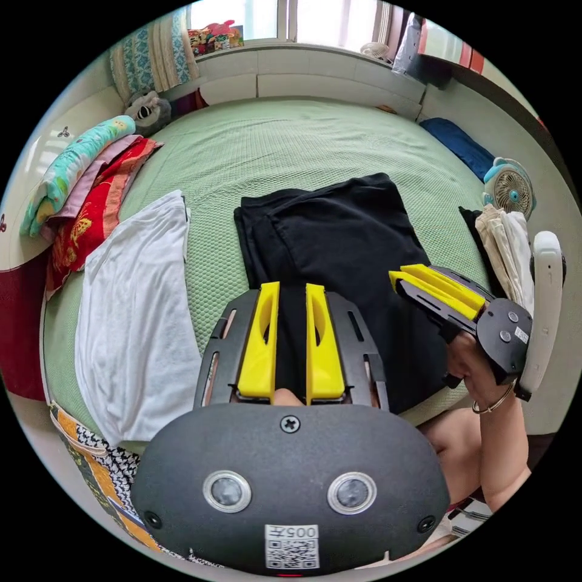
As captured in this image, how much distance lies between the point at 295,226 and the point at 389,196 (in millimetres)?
199

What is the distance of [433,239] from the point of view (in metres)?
0.29

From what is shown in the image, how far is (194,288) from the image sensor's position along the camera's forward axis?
0.776 feet

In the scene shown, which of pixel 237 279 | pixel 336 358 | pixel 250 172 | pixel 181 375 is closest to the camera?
pixel 336 358

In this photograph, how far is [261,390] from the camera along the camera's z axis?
63 mm

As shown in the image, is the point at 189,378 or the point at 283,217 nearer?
the point at 189,378

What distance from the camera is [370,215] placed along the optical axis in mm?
277

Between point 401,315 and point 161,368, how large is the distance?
1.181 ft

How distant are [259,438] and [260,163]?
0.47 metres

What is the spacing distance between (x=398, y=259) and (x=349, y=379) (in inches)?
10.59

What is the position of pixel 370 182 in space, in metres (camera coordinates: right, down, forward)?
(0.151, -0.222, 0.272)

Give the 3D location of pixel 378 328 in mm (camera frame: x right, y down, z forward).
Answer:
(126, 48, 231)

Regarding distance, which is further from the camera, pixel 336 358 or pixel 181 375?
pixel 181 375

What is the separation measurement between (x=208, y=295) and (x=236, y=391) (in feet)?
0.67

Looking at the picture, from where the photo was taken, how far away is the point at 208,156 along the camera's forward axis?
14.64 inches

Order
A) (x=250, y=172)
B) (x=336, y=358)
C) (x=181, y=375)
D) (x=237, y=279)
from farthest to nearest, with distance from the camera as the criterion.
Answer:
(x=250, y=172) → (x=237, y=279) → (x=181, y=375) → (x=336, y=358)

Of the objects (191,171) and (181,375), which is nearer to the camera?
(181,375)

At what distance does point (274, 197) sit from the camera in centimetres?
27.1

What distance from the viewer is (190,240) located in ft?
0.86

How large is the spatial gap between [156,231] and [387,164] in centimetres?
59.0

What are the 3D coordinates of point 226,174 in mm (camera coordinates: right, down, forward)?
(-156, -281, 321)

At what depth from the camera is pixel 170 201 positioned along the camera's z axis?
0.712 ft

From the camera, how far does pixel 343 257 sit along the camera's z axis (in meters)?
0.26
